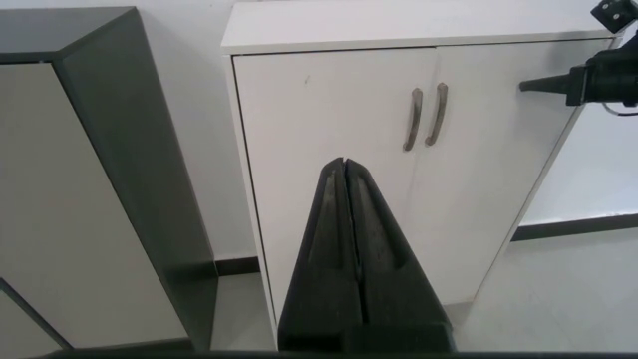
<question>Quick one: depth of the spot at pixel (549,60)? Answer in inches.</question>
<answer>15.6 in</answer>
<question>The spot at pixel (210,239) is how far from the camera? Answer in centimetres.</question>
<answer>85.5 cm</answer>
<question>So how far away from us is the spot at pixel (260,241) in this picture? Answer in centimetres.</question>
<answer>51.8 cm</answer>
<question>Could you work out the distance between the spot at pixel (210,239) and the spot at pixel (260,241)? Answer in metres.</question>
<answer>0.391 m</answer>
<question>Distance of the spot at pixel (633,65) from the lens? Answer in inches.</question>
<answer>12.8 in</answer>
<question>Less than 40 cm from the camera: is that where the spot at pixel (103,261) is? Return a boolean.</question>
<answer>false</answer>
